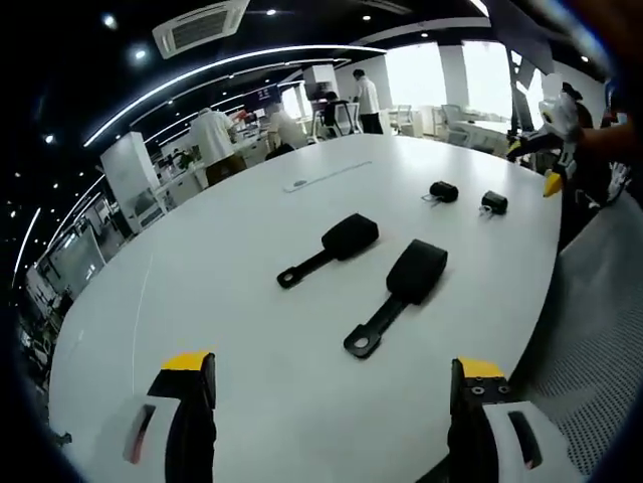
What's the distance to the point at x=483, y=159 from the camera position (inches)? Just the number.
21.3
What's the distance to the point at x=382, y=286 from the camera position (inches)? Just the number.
9.8
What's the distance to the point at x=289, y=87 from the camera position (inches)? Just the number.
161.0
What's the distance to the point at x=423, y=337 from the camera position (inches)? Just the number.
7.5
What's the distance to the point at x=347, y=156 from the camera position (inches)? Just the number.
27.4
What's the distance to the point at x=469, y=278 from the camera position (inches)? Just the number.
9.0
